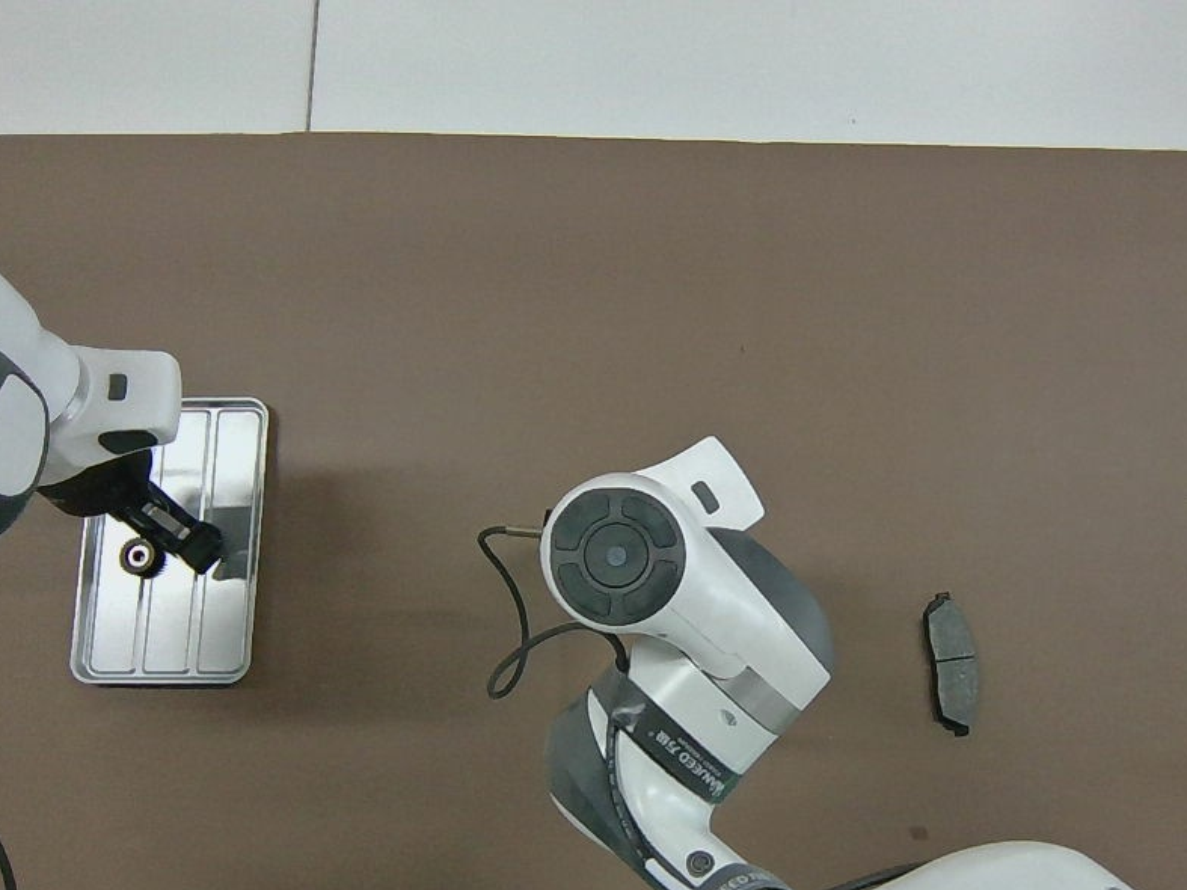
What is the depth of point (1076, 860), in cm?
44.1
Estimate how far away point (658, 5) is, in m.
0.96
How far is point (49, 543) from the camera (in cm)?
86.9
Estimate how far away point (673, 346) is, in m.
0.90
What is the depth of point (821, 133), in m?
0.94
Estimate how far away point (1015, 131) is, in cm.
93.7
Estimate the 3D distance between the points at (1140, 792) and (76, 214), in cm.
105.4
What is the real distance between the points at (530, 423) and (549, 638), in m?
0.19
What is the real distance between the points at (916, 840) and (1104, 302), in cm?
49.4
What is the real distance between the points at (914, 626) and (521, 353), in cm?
41.2
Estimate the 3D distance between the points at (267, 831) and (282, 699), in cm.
10.6
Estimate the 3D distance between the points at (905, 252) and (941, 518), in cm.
24.1
